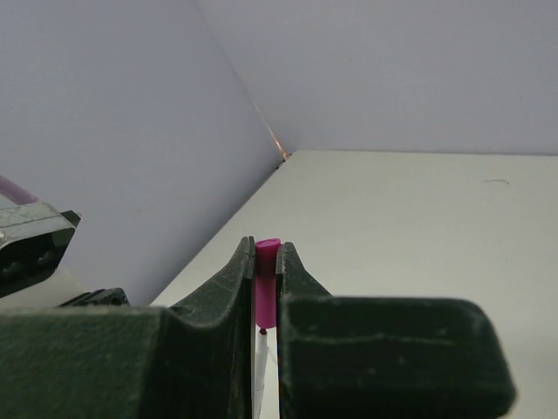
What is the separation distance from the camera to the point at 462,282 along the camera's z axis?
1.428ft

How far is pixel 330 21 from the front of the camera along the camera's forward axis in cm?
57.4

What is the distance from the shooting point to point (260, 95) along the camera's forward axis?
832mm

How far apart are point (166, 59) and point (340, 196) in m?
0.454

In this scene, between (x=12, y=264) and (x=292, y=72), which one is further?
(x=292, y=72)

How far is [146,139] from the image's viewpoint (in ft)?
2.287

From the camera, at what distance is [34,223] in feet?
0.562

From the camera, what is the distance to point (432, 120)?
0.593 metres

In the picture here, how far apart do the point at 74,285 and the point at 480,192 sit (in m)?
0.543

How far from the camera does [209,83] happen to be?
0.778m

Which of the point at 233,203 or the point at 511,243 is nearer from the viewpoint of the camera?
the point at 511,243

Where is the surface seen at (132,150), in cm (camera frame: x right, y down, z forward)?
(-30.7, -11.3, 68.2)

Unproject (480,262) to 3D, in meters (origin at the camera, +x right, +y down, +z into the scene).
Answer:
(0.255, 0.072, 0.444)

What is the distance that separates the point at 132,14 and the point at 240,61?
9.34 inches

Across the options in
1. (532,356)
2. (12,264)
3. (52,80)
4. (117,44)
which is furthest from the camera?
(117,44)

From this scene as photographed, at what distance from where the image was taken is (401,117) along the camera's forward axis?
0.627 metres

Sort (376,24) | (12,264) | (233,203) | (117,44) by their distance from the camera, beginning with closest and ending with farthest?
(12,264), (376,24), (117,44), (233,203)

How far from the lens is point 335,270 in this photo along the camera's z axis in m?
0.544

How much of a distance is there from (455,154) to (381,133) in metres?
0.144

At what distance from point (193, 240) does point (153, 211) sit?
0.122 metres

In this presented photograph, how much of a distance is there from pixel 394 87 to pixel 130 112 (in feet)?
1.640

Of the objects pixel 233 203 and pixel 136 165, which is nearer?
pixel 136 165

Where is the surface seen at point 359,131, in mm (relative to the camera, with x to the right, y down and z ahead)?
(155, -158, 719)
